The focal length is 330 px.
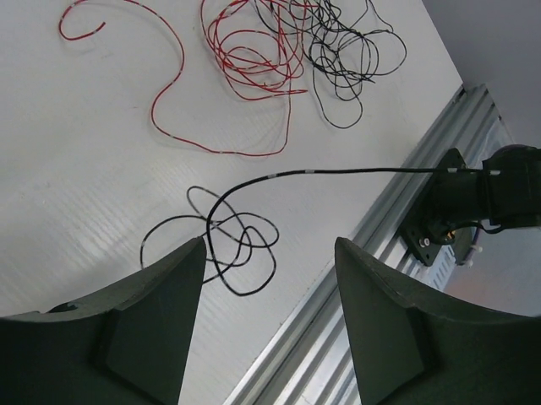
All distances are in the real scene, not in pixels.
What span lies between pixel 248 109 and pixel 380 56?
0.244 m

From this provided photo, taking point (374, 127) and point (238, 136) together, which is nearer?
point (238, 136)

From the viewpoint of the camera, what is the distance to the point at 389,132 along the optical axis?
43.7cm

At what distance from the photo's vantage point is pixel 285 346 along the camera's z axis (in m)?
0.304

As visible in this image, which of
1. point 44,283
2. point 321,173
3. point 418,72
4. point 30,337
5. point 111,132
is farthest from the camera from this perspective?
point 418,72

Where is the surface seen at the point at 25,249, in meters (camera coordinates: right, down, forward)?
(-0.157, 0.027, 0.209)

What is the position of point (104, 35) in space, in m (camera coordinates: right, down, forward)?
(-0.130, -0.133, 0.254)

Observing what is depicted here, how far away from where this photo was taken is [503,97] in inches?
23.95

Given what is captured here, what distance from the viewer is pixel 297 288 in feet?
1.052

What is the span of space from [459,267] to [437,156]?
16.6cm

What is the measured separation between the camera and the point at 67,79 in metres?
0.236

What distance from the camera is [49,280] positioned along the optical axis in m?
0.213

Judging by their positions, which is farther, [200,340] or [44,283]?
[200,340]

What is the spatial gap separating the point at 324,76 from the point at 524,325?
0.381 meters

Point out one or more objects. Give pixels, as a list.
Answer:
- cables (263, 59)

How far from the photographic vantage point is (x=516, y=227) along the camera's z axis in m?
0.369

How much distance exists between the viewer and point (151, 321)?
0.281 feet

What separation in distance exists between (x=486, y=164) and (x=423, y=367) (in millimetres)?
405
